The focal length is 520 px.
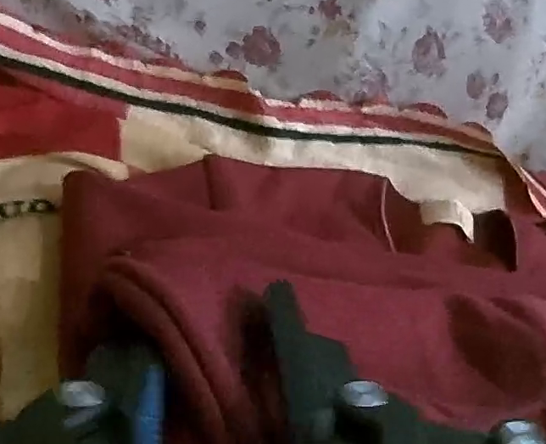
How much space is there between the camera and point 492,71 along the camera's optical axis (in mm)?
333

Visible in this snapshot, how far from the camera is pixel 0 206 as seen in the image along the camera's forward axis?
0.22 m

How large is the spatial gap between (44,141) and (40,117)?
0.02 metres

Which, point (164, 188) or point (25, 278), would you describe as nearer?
point (25, 278)

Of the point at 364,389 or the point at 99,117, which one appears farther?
the point at 99,117

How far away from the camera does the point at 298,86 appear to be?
32.2 centimetres

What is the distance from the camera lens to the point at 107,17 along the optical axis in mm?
282

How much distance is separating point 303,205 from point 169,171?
0.08m

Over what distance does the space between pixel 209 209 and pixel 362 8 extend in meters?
0.17

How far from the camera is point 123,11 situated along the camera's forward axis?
0.932ft

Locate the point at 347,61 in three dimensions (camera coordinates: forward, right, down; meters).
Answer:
(0.316, 0.048, -0.099)

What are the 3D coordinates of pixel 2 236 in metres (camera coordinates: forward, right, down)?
(0.209, -0.119, 0.008)

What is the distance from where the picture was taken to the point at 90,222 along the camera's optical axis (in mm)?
204

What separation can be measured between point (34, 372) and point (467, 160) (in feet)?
0.99

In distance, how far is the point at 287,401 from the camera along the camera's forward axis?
0.09m

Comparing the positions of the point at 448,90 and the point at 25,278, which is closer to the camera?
the point at 25,278

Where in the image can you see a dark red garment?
(392, 296)

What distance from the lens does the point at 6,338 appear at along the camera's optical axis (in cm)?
18.0
